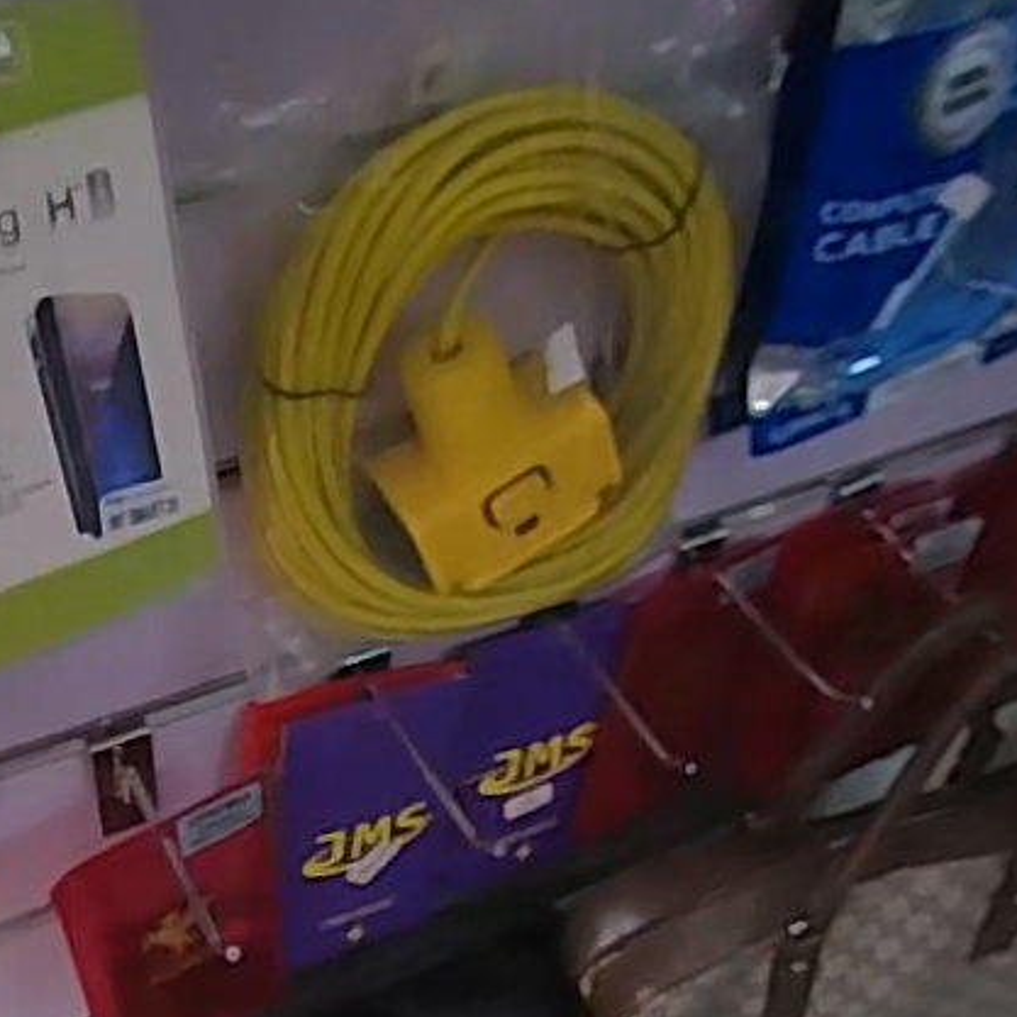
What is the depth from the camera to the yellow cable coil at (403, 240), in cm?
44.5
